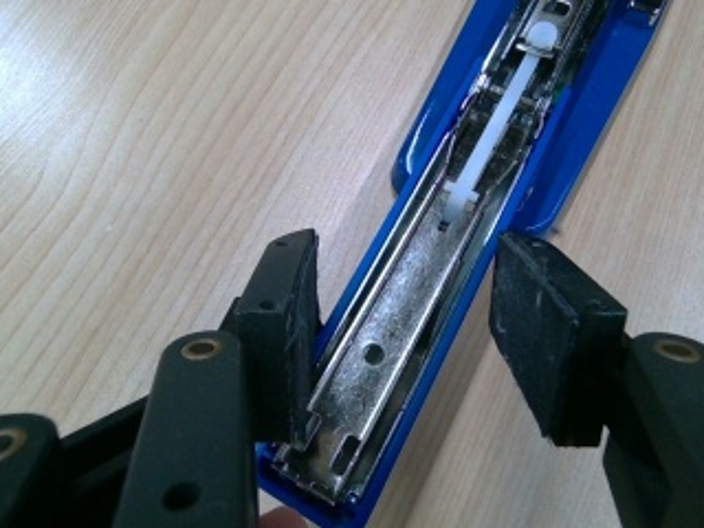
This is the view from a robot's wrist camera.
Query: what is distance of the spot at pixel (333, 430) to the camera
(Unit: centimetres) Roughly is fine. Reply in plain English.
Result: Looking through the camera, the spot at pixel (333, 430) is about 9cm away.
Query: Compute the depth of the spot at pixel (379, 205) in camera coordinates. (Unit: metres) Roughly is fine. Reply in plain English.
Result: The depth of the spot at pixel (379, 205) is 0.15m.
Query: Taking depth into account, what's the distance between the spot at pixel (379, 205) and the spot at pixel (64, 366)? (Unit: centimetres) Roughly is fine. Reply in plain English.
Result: The straight-line distance between the spot at pixel (379, 205) and the spot at pixel (64, 366) is 10cm.
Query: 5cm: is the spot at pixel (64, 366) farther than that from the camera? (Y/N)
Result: Y
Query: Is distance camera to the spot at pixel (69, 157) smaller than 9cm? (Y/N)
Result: N
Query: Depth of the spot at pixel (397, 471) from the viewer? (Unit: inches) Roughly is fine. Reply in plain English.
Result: Looking through the camera, the spot at pixel (397, 471) is about 5in away.
